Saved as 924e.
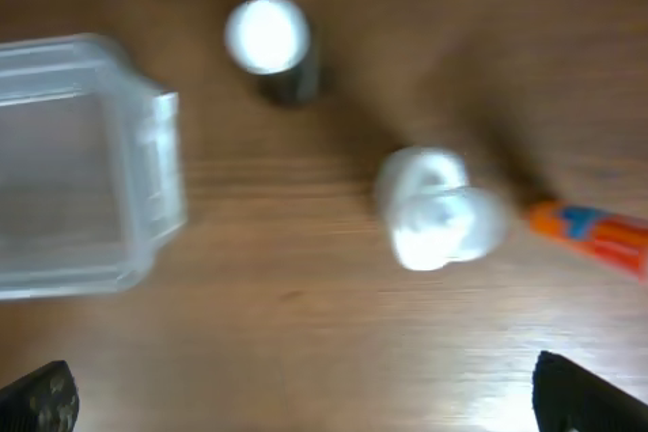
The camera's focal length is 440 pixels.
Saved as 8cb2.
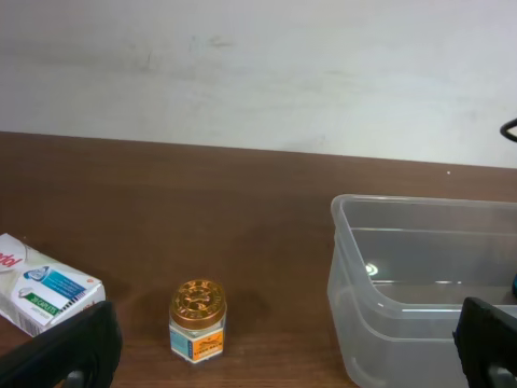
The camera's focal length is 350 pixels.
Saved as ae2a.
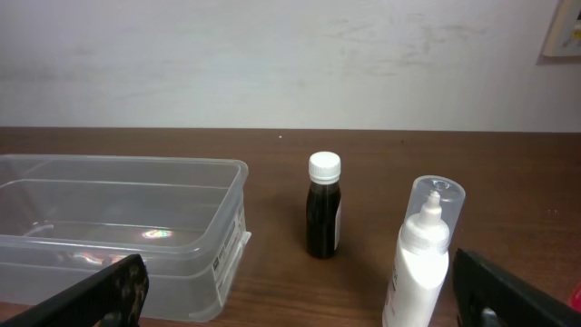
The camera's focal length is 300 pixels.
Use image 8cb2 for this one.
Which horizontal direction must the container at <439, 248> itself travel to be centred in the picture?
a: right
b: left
b
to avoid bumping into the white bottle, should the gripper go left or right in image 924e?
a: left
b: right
a
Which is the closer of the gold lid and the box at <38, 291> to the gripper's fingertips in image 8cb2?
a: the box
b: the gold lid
b
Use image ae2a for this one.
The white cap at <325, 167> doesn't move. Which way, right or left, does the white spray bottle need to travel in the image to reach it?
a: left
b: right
a
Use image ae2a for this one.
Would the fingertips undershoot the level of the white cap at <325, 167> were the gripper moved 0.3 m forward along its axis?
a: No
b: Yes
a
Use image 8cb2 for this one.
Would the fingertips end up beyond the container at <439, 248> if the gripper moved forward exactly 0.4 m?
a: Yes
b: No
a
